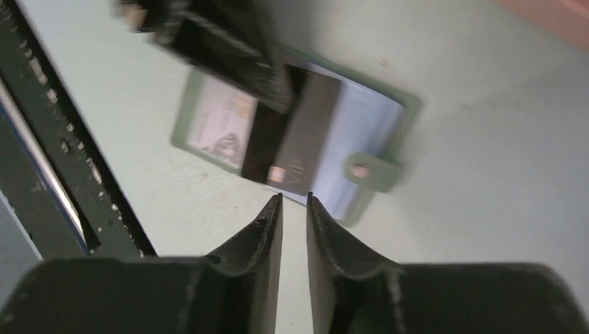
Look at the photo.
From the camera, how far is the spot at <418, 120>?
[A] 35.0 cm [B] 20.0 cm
[B]
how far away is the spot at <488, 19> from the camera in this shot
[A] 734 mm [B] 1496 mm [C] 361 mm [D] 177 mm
[D]
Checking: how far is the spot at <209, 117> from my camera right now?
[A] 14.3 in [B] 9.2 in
[B]
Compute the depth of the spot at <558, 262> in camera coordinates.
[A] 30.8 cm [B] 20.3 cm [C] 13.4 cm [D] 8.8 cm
[B]
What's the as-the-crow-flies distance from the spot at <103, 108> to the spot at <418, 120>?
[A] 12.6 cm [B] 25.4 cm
[B]
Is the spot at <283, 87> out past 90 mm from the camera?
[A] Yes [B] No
[A]
